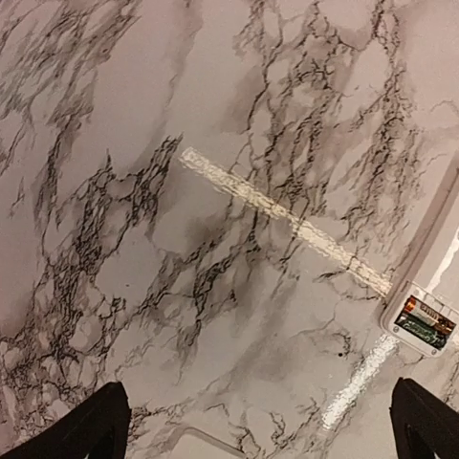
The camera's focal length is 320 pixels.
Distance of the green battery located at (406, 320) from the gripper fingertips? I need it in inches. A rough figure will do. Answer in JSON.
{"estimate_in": 5}
